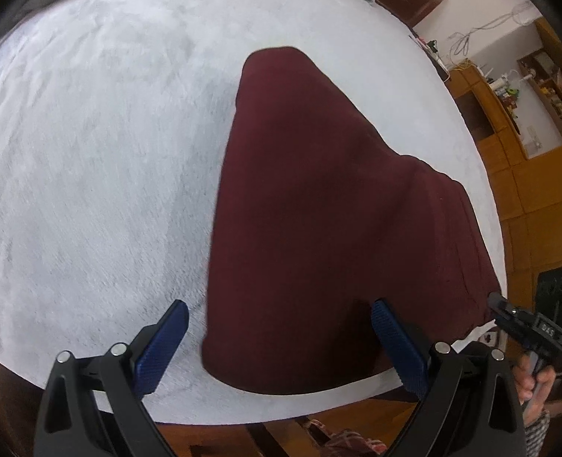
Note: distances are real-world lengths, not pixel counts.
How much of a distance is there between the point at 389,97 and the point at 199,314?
447mm

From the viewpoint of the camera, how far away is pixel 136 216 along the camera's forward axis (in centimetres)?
12.3

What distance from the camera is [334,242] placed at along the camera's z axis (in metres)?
0.132

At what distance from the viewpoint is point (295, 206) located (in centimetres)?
13.1

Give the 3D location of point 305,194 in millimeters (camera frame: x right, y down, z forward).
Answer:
(15, -20, 133)

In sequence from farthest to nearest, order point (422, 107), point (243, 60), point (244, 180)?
1. point (422, 107)
2. point (243, 60)
3. point (244, 180)

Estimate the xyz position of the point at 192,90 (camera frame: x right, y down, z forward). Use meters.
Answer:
(-0.077, -0.123, 0.165)

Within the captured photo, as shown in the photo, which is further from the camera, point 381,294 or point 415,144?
point 415,144

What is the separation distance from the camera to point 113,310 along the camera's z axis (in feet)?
0.336

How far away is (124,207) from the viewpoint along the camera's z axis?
4.72 inches

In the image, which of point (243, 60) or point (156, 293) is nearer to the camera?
point (156, 293)

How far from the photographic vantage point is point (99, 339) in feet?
0.307

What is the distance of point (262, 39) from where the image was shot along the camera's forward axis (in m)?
0.239

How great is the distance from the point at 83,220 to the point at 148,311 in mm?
72

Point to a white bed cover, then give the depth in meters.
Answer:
[94,168], 0.115 meters

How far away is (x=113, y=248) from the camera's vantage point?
111mm

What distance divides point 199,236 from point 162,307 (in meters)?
0.050

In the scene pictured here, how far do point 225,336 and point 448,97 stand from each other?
1184 mm
